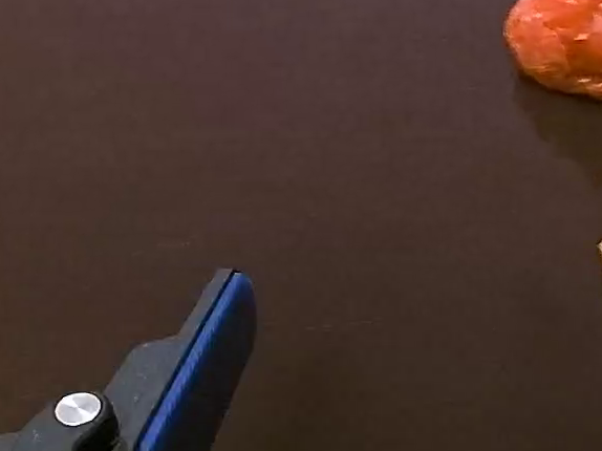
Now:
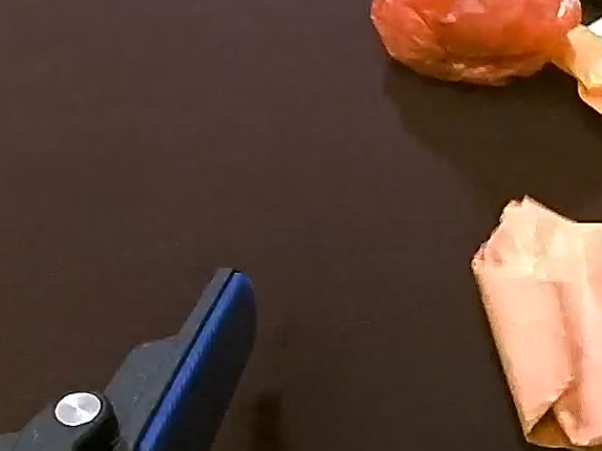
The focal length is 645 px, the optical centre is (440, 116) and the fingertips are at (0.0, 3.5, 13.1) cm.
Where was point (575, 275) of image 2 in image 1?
out of view
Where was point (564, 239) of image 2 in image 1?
out of view
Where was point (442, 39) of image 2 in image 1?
[572, 55]
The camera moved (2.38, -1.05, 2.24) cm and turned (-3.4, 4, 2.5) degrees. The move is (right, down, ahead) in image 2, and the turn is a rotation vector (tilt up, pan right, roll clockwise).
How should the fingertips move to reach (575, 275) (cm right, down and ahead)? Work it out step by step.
In image 1: out of view, so can't triangulate
Depth by eye ≈ 12.4 cm
Right of the camera ≈ 2.7 cm
Down from the camera ≈ 3.2 cm
Offset = (right, down, depth) − fingertips = (2.7, 3.2, 12.4) − (0.0, 3.5, 13.1) = (2.7, -0.3, -0.7) cm
Is that point where the fingertips would close? maybe
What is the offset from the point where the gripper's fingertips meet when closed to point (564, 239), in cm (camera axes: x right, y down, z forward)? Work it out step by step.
In image 1: out of view, so can't triangulate
Depth by eye ≈ 13.0 cm
Right of the camera = (x − centre x) × depth ÷ focal length = (564 − 440) × 13.0 ÷ 645 = 2.5 cm
Down from the camera = (y − centre y) × depth ÷ focal length = (239 − 116) × 13.0 ÷ 645 = 2.5 cm
Offset = (right, down, depth) − fingertips = (2.5, 2.5, 13.0) − (0.0, 3.5, 13.1) = (2.5, -1.0, -0.1) cm
Is that point where the fingertips would close? maybe
